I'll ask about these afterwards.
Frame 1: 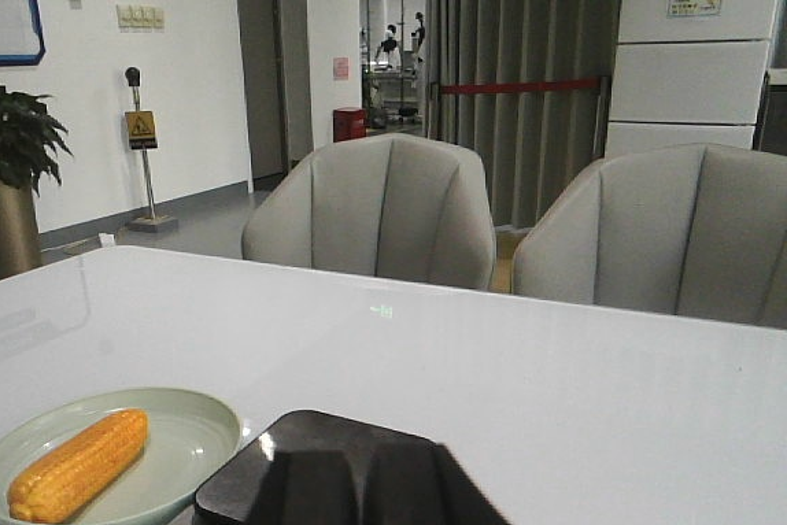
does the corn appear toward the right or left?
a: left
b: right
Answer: a
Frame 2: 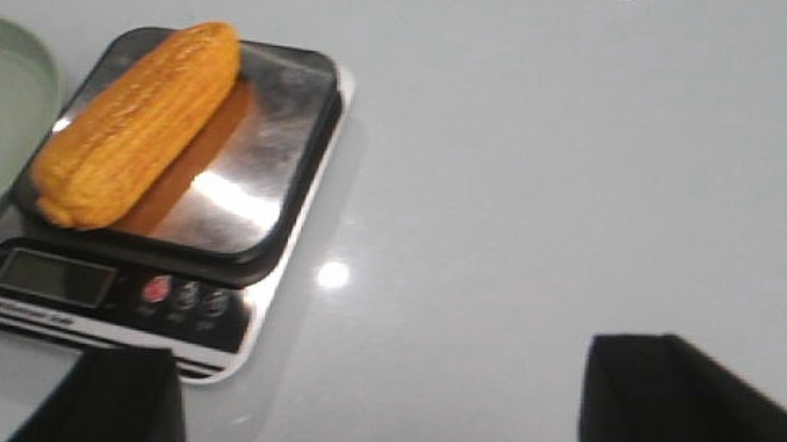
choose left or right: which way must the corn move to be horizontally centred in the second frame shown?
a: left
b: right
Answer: b
